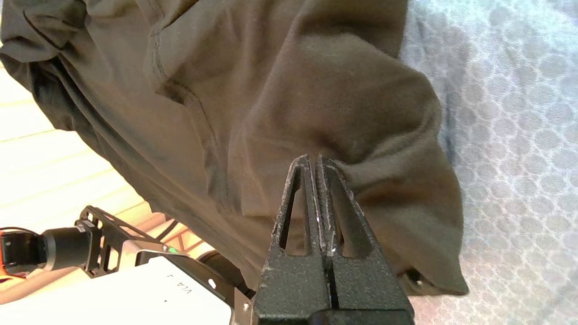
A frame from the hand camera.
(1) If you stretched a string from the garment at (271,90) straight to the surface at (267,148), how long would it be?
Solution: Best guess: 3.0 cm.
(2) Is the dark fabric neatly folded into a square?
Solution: No, it's spread out and wrinkled.
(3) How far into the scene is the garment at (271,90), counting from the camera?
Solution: Estimated at 12.9 cm.
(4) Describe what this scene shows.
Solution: A dark, brownish piece of clothing lies spread out and wrinkled beneath a black two-fingered gripper. To the right is a pale surface with a rounded, cell-like pattern. On the lower left, part of another robotic device with a white panel is visible over a light wood-coloured surface.
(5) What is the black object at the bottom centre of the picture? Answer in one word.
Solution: Gripper
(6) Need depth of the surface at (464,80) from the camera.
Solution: Looks like 12.3 cm.
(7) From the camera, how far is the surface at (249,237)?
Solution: Depth: 22.1 cm.
